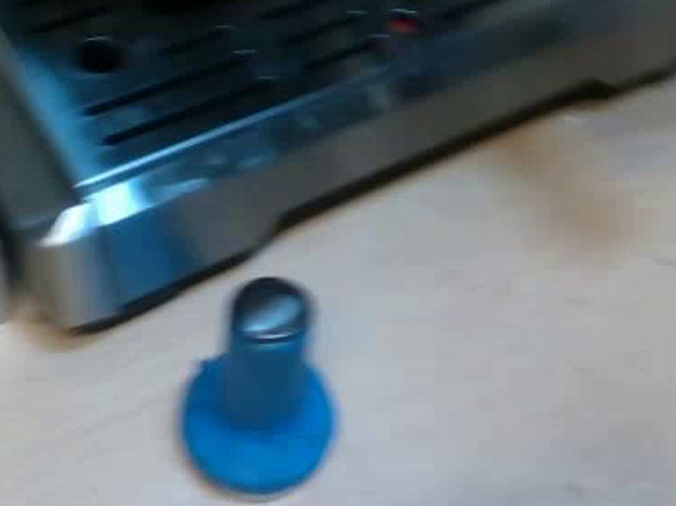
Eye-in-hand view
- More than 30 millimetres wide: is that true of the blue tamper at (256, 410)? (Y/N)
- Y
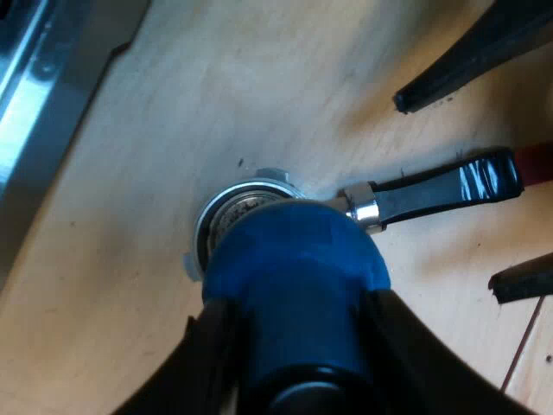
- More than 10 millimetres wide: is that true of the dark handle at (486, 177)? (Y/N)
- Y
